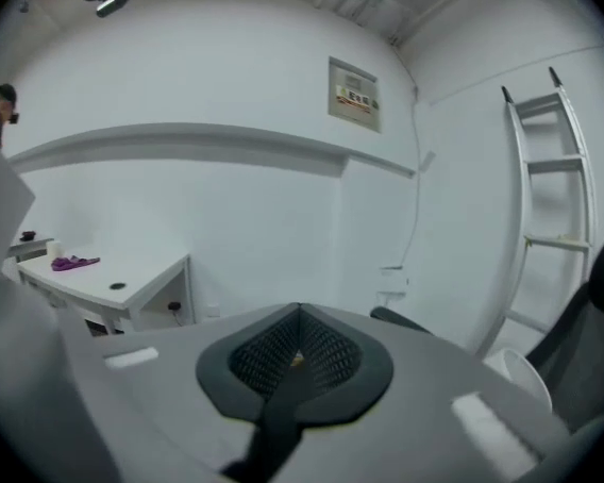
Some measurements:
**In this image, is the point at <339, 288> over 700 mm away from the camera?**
Yes.

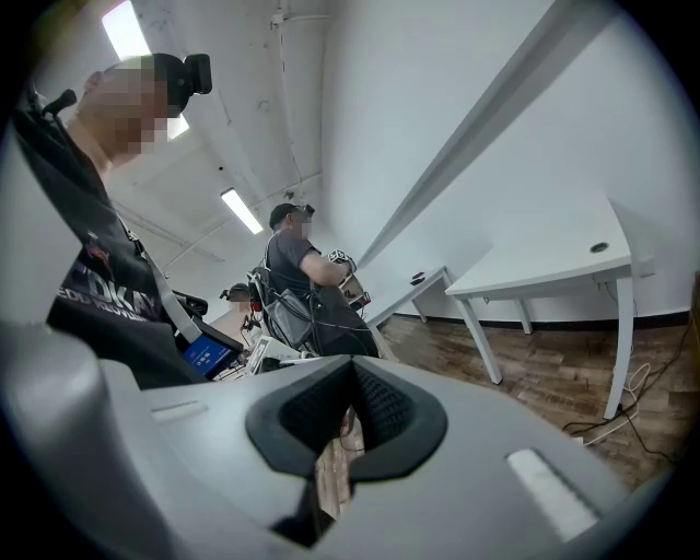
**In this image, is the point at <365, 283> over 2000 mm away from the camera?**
Yes.

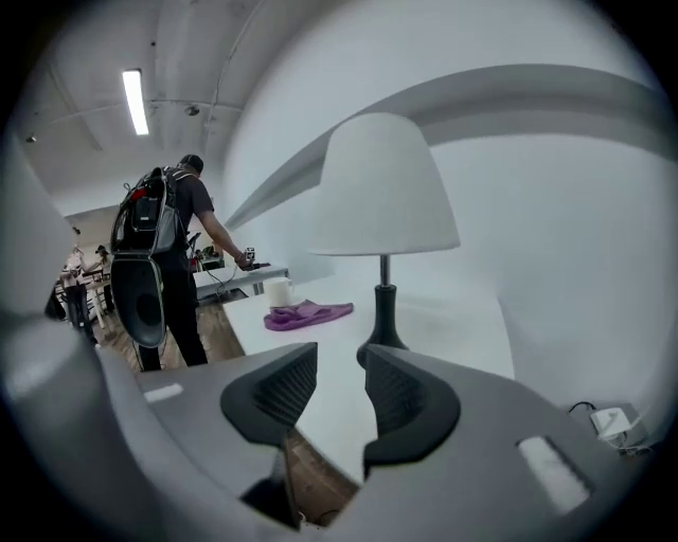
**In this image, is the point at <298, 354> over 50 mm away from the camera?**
Yes.

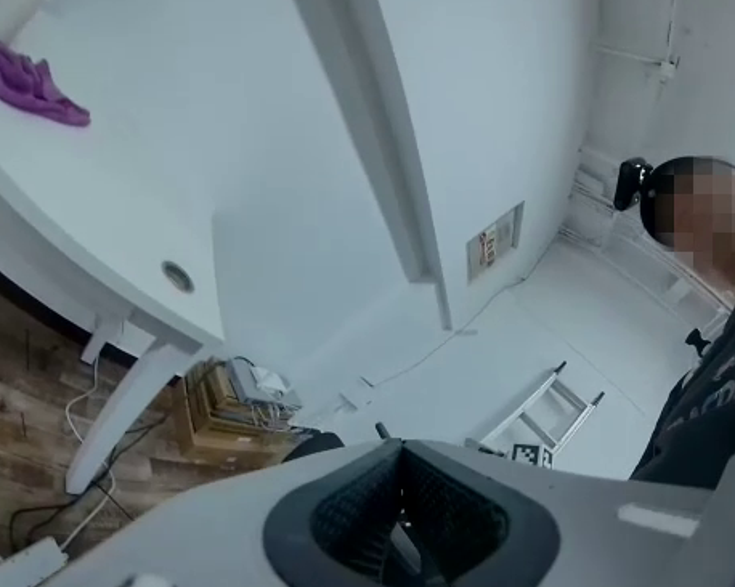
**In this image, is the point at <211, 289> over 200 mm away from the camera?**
Yes.

